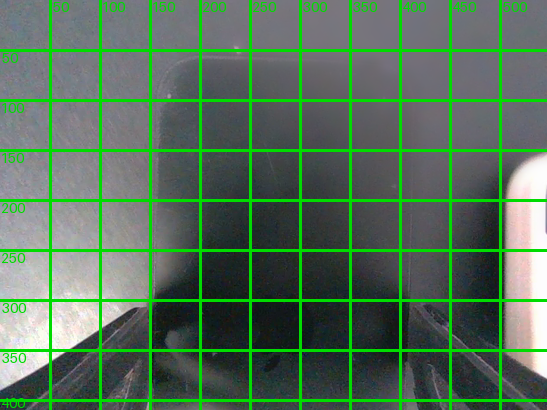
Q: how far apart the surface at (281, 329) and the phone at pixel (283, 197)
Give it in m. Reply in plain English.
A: Roughly 0.036 m.
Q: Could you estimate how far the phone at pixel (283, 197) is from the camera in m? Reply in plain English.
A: Somewhere near 0.093 m.
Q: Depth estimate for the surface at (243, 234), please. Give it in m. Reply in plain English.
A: Roughly 0.092 m from the viewpoint.
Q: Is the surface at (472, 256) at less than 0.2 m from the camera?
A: Yes
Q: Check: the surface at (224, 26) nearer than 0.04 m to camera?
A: No
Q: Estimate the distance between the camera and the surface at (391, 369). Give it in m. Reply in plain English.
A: It's 0.095 m away.
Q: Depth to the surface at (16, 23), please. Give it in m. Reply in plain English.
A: Estimated at 0.094 m.
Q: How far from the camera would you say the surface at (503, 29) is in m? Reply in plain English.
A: Somewhere near 0.101 m.
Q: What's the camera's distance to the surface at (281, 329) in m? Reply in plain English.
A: Looks like 0.093 m.
